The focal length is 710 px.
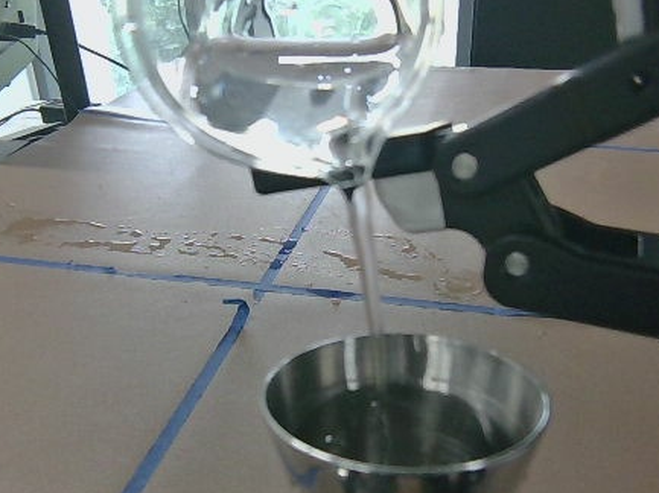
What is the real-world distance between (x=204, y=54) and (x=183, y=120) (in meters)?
0.012

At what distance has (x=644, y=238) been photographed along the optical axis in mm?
126

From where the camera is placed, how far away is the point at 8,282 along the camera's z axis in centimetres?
58.9

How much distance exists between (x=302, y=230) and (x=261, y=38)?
543 mm

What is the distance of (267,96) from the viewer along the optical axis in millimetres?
124

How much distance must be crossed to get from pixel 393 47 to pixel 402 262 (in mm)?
489

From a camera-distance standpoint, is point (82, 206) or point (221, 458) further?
point (82, 206)

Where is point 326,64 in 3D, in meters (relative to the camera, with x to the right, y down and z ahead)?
(-0.001, -0.032, 0.123)

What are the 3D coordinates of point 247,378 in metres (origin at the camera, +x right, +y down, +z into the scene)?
(-0.054, 0.087, 0.466)

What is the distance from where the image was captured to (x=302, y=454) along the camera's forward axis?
0.174 meters

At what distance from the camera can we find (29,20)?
109.4cm

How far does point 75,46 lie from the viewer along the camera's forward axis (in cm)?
106.7

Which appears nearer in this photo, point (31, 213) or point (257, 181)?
point (257, 181)

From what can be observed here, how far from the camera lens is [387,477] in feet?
0.545

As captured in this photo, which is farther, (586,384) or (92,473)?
(586,384)

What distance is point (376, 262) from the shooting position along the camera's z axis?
60.4 centimetres

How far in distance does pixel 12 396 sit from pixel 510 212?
16.40 inches

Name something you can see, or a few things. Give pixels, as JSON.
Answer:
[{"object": "thin clear stream", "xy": [370, 262]}]
